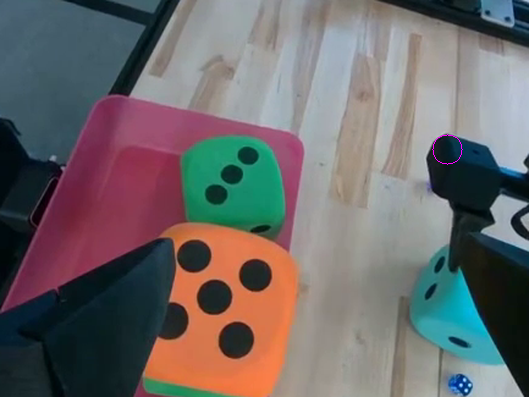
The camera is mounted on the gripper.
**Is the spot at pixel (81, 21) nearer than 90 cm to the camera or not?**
no

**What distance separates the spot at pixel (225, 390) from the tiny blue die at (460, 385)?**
25.5 cm

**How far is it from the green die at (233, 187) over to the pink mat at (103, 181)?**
14.8 cm

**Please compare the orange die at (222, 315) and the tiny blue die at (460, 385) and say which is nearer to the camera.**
the orange die

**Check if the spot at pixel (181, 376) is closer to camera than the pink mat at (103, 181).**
yes

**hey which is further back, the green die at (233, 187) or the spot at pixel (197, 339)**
the green die at (233, 187)

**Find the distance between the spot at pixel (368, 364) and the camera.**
34.8 cm

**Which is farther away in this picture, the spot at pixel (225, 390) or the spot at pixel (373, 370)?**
the spot at pixel (373, 370)

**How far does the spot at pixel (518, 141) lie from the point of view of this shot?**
47.3 cm

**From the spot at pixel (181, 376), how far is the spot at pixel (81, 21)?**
162.0 cm

